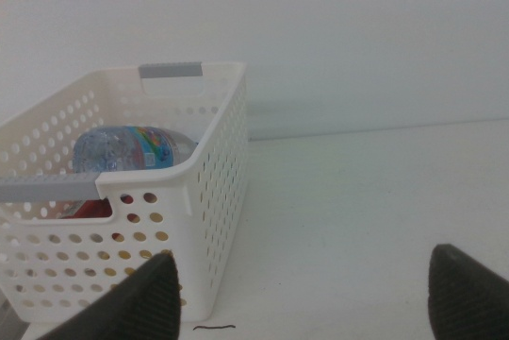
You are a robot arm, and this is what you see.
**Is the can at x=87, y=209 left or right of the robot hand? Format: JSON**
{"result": "left"}

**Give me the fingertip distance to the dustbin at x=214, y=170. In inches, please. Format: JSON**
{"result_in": 8.1}

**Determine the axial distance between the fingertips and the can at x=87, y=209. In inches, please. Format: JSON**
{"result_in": 7.3}

